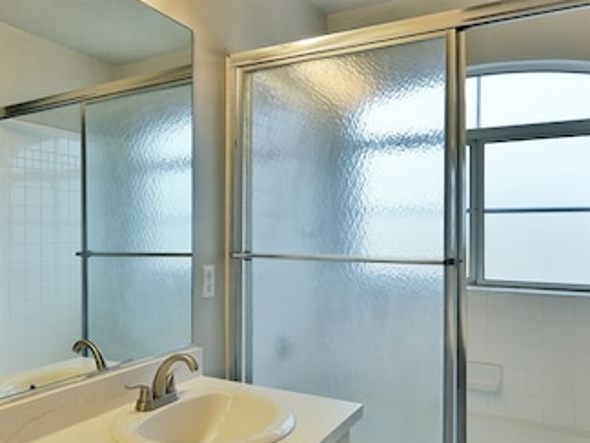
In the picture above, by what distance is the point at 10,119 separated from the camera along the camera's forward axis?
1.17 meters

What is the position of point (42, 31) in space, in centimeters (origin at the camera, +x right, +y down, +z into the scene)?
(-65, -49, 128)

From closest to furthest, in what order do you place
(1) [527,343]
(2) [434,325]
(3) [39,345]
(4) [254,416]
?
1. (3) [39,345]
2. (4) [254,416]
3. (2) [434,325]
4. (1) [527,343]

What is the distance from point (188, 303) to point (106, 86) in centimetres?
80

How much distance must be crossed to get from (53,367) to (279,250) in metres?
1.04

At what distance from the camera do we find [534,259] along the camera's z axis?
2984mm

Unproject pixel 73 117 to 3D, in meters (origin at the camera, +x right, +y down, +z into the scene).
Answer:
(-0.61, -0.29, 1.38)

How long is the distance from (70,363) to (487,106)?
2564 millimetres

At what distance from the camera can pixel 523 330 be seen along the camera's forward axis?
2881 millimetres

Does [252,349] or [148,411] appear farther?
[252,349]

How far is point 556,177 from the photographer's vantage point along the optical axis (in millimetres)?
2977

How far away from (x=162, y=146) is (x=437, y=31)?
99 centimetres

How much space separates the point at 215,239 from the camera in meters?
2.03

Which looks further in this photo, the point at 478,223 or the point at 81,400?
the point at 478,223

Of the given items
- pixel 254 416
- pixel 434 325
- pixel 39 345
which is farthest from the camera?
pixel 434 325

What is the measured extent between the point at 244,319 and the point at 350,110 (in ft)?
2.98

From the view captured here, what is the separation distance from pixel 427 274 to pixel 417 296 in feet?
0.28

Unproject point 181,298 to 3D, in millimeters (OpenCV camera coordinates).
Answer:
(-412, 274, 1838)

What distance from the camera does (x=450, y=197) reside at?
5.97 ft

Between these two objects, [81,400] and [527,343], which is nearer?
[81,400]

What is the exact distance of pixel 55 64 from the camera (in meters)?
1.31

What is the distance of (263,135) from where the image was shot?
84.2 inches

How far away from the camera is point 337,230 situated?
2.04 metres
